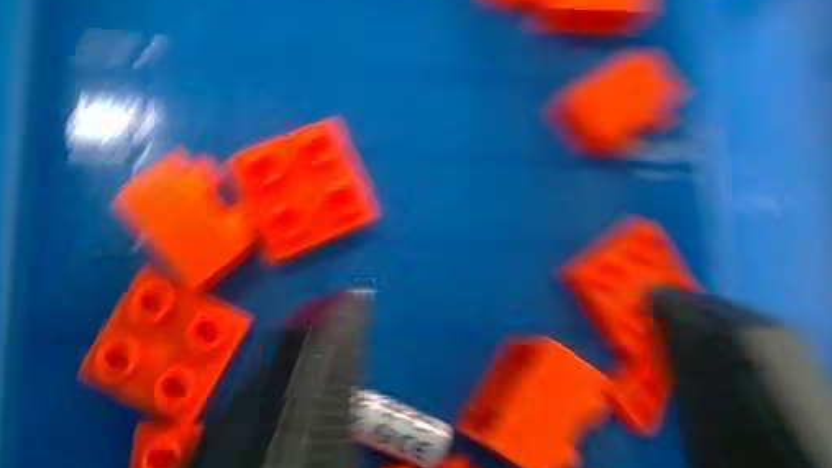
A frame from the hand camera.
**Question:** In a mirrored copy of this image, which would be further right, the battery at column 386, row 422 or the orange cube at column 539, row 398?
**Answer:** The battery

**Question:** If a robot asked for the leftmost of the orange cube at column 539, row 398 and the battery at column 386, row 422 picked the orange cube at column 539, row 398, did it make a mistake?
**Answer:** Yes

